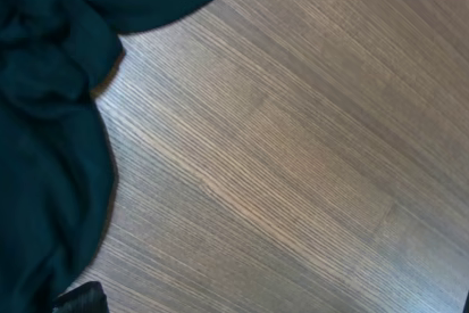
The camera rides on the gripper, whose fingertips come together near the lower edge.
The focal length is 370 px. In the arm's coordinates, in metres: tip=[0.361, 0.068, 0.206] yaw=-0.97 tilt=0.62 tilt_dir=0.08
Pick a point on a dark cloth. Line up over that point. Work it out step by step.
Dark cloth: at (24, 21)
Where the gripper would land: (197, 229)
Gap right in the picture ≈ -0.120 m
Gap up in the picture ≈ 0.143 m
Picture right, in the arm's axes = (cos(yaw), sin(yaw)) = (cos(-0.97), sin(-0.97)) = (0.565, -0.825)
Picture up, in the arm's axes = (-sin(yaw), cos(yaw)) = (0.825, 0.565)
Move = gap right × picture right + gap up × picture up = -0.120 × (0.565, -0.825) + 0.143 × (0.825, 0.565) = (0.050, 0.180) m
Goal = tip + move = (0.361, 0.068) + (0.050, 0.180) = (0.411, 0.248) m
Distance to move = √(0.050² + 0.180²) = 0.187 m
Lined up to begin with (within 0.02 m)? 0.187 ≥ 0.02, so no
